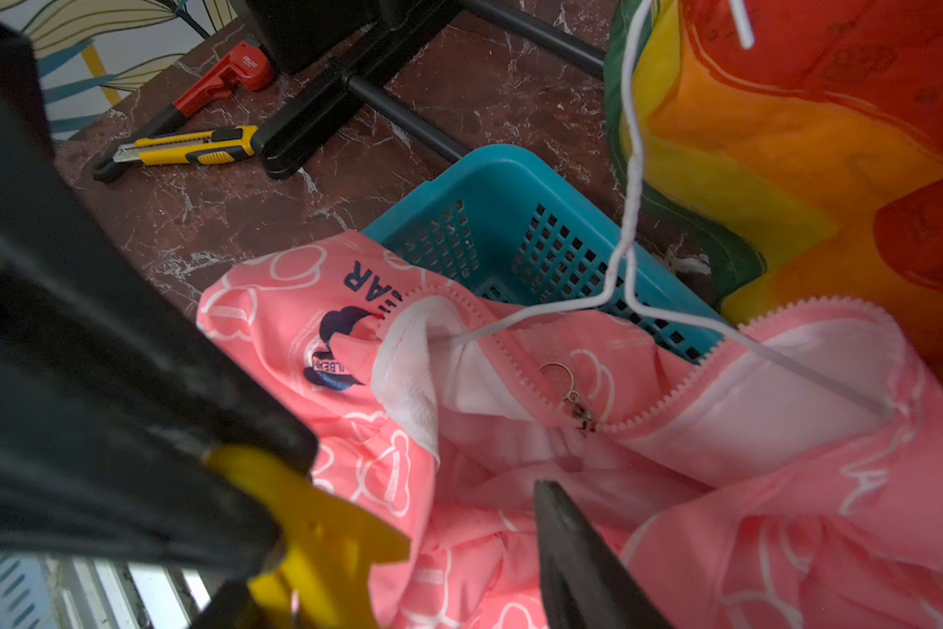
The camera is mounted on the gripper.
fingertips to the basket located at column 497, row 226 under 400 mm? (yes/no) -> Yes
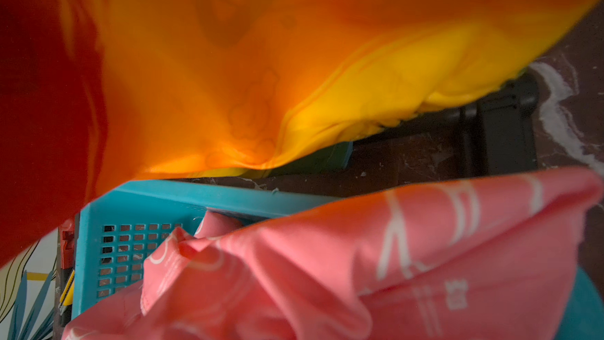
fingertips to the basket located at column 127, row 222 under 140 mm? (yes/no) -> No
